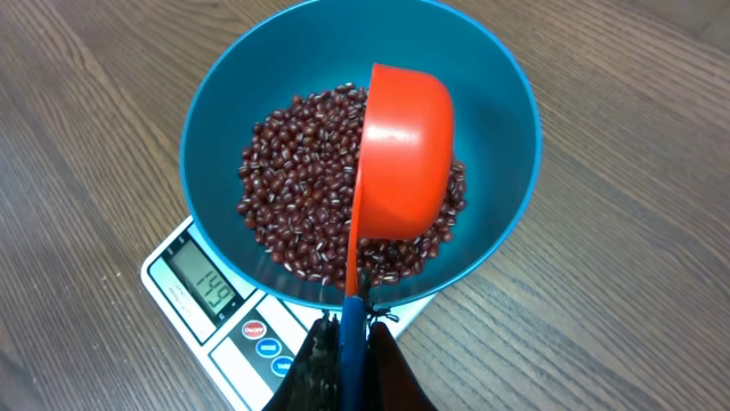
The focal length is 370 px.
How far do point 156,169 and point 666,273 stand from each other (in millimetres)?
371

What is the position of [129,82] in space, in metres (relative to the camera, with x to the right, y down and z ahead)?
(-0.207, -0.108, 0.327)

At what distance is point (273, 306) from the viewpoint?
22.8cm

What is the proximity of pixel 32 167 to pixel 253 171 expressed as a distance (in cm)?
22.8

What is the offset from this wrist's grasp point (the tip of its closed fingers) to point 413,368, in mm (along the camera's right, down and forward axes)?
(32, 67, 134)

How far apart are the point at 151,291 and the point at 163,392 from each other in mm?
64

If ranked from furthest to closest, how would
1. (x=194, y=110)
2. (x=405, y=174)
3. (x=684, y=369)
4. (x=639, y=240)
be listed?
(x=639, y=240) > (x=684, y=369) > (x=194, y=110) > (x=405, y=174)

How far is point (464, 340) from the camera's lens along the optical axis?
9.13 inches

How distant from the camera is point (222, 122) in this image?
20.2cm

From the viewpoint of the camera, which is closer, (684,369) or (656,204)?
(684,369)

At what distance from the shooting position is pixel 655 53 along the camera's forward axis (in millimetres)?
297

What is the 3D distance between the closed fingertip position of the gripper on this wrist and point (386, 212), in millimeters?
40

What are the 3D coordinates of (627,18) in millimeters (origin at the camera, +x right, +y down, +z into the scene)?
(226, -157, 311)

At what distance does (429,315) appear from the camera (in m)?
0.24

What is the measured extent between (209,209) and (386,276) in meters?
0.09

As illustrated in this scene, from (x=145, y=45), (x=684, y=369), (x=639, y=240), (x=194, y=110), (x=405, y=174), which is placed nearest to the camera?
(x=405, y=174)

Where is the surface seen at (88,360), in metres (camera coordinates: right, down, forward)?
(-0.182, 0.104, 0.245)

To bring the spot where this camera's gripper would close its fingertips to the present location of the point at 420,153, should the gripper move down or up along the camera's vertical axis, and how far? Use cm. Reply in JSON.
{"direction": "up", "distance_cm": 5.0}

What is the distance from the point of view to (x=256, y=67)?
21.0cm

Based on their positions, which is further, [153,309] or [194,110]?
[153,309]

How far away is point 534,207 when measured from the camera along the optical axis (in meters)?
0.26

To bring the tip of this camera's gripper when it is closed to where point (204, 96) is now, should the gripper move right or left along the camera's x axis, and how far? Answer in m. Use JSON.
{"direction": "left", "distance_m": 0.080}

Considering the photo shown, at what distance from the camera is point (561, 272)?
0.24 metres

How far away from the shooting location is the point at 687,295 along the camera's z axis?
23.1cm

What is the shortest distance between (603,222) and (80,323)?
36.7 centimetres

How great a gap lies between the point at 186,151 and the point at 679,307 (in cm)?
30.1
